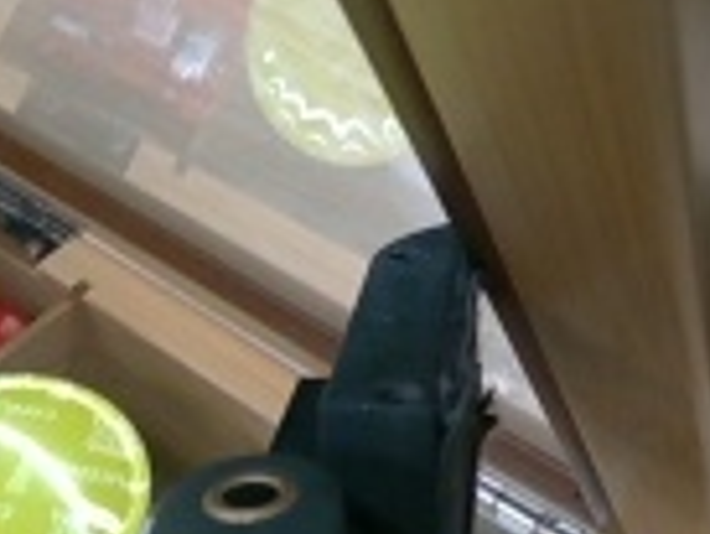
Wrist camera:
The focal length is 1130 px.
Q: what is distance of point [59, 267] to the camera
(Unit: millimetres)
A: 257 mm
Q: Give an estimate of the distance between point [59, 267] and the rail at pixel [577, 59]. (Unit: millimetres)
A: 208 mm
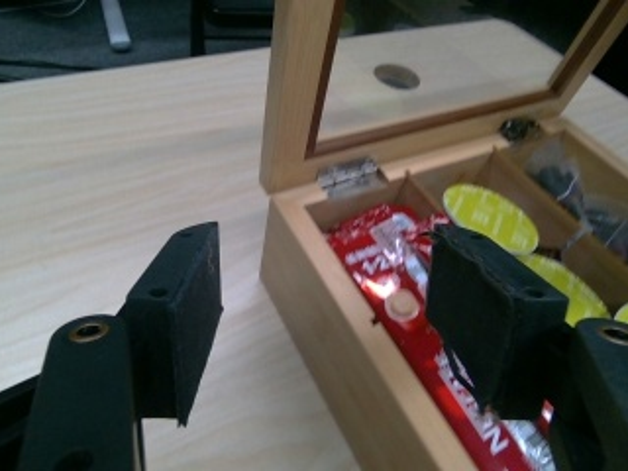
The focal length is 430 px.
Q: what is distance of the red packets at pixel [405, 295] to the camera
(Unit: millimetres)
A: 189 mm
Q: Give an estimate of the distance between point [354, 59] and the red packets at pixel [405, 295]. (Unit: millimetres)
A: 110 mm
